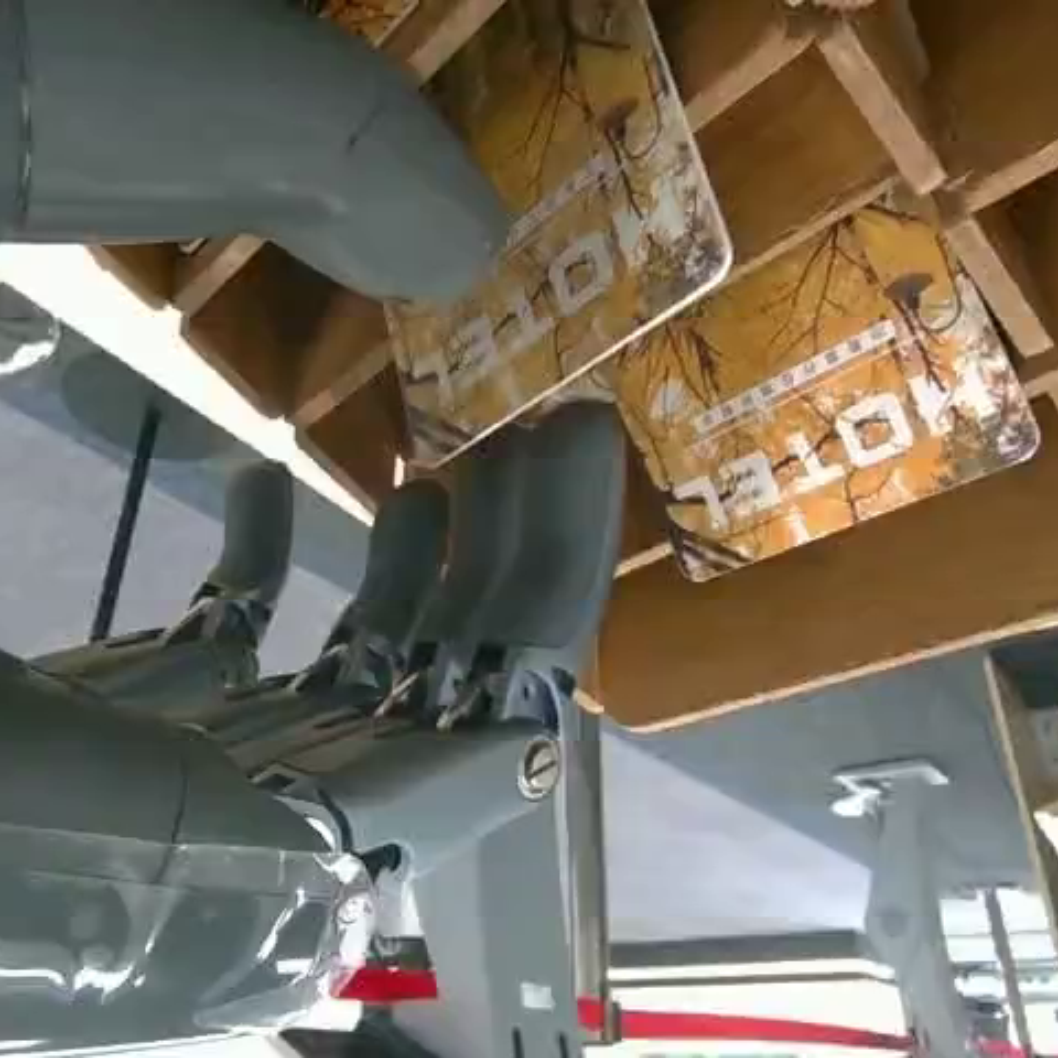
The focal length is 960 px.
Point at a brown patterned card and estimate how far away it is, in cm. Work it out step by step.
Location: (823, 402)
Opposite edges: (647, 458), (989, 316)
Size in pixels = sqrt((989 - 647)^2 + (458 - 316)^2) = 370 px
Physical size ≈ 5.1 cm
Depth = focal length * physical size / size in pixels = 960 * 5.1 / 370 = 13.2 cm
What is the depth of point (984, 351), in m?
0.119
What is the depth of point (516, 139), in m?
0.122
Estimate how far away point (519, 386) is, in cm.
12.4
